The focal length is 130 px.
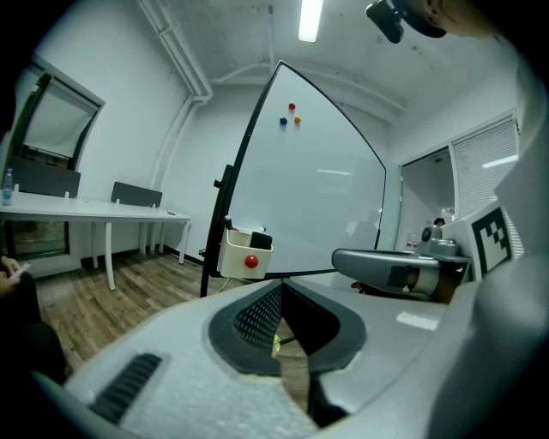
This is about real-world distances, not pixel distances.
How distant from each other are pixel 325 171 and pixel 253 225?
0.385 m

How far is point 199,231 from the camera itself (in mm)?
1841

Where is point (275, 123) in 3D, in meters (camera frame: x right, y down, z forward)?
(-0.005, -0.325, 0.392)

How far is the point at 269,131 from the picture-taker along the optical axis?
0.385m

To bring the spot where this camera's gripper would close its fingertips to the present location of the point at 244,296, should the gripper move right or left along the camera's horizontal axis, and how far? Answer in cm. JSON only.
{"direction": "left", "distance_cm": 2.9}

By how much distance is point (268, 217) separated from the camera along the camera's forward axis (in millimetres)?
416

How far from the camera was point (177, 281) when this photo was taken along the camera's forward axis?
4.209 ft

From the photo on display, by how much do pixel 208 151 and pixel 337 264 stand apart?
7.563 feet

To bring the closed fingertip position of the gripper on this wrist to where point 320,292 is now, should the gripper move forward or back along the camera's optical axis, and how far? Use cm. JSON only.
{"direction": "back", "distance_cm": 3.4}

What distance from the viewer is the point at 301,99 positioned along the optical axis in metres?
0.429

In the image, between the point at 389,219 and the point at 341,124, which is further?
the point at 389,219

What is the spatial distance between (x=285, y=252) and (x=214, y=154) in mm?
2004

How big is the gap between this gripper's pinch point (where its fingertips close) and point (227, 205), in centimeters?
29.6

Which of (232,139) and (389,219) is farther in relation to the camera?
(232,139)

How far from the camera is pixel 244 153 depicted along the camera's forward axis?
0.356m

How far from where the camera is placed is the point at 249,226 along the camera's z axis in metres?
0.390

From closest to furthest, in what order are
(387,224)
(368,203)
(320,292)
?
(320,292)
(368,203)
(387,224)

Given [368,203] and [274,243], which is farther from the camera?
[368,203]

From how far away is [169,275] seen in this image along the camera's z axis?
1320 millimetres

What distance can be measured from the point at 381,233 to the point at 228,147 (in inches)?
103.12

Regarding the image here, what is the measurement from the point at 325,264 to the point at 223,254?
50.5 cm

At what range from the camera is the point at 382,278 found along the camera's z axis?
8.5 centimetres

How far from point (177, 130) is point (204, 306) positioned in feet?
8.723

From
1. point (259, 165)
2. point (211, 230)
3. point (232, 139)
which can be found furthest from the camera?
point (232, 139)

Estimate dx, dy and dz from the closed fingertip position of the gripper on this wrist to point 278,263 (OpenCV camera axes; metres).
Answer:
(-0.004, 0.116, 0.346)

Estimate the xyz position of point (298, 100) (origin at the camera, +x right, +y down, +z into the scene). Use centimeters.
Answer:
(9.0, -48.3, 42.2)

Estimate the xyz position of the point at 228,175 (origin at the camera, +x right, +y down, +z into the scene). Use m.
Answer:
(-0.135, -0.117, 0.337)
